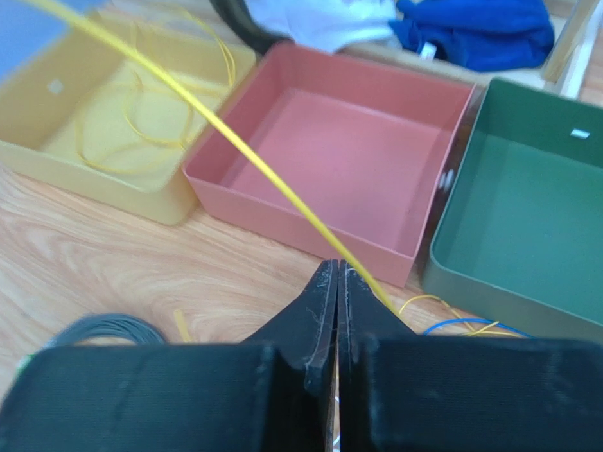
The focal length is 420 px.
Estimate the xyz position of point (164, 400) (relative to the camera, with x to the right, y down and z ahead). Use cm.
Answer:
(-1.0, 1.3, 3.3)

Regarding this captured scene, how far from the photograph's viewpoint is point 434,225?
13.88 inches

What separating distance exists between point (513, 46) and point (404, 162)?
19.1 cm

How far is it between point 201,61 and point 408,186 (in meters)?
0.257

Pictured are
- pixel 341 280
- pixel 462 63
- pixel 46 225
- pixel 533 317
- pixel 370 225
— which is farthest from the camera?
pixel 462 63

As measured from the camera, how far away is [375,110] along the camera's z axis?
428 millimetres

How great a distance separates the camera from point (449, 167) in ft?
1.220

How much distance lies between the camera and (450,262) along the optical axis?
33.6 cm

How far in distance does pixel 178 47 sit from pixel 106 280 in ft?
0.831

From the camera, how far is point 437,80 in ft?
1.206

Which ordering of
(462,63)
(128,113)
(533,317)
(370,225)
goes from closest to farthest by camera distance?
(533,317) < (370,225) < (462,63) < (128,113)

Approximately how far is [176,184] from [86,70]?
224 millimetres

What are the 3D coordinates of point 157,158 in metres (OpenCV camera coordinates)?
(-0.142, -0.068, 0.426)

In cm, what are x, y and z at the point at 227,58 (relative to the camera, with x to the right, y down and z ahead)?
(-7.5, -17.1, 42.9)

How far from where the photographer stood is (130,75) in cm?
49.5

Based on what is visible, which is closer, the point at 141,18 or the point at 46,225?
the point at 46,225

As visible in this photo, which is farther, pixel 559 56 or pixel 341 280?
pixel 559 56

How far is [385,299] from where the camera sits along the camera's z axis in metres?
0.325

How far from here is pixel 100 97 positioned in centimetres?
48.0

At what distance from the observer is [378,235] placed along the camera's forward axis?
1.166ft

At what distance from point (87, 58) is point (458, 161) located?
40.4 centimetres

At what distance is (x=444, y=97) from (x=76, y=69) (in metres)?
0.381

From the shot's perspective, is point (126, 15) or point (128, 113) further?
point (126, 15)
